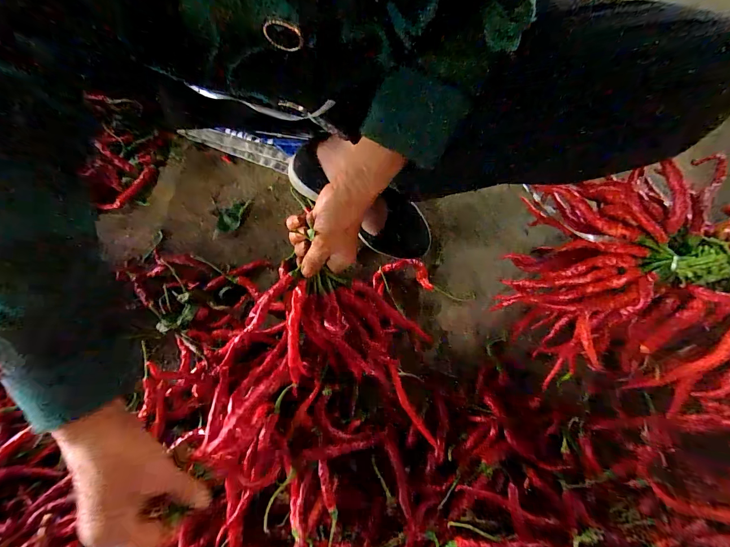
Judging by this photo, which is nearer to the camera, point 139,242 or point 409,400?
point 409,400

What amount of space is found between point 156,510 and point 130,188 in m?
0.42

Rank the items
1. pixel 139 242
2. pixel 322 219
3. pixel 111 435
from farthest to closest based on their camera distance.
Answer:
1. pixel 139 242
2. pixel 322 219
3. pixel 111 435

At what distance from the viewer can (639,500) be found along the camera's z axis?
0.37m

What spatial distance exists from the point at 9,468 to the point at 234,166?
0.46 meters

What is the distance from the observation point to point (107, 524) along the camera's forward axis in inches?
9.57

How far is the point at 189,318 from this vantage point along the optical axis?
0.43 m

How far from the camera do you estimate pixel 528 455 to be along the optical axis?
0.39m

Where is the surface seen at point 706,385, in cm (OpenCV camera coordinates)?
(37.9, 12.4, 37.2)

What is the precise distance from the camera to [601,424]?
1.400 ft

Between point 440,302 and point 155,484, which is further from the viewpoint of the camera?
point 440,302

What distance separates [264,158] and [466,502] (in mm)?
522

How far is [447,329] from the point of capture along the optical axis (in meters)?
0.47

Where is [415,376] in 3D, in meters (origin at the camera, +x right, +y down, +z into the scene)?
(0.067, 0.136, 0.443)

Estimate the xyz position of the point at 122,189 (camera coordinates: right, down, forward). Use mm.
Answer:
(-354, -122, 487)

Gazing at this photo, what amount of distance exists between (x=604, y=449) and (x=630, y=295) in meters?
0.20

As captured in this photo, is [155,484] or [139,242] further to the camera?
[139,242]

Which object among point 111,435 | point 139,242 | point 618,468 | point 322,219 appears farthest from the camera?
point 139,242

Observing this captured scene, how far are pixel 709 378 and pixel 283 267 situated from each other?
1.704ft

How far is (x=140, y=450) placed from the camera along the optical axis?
26.1 centimetres

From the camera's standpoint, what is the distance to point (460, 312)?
476mm

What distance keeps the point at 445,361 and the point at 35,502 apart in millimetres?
504

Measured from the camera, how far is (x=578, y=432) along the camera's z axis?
0.41 meters
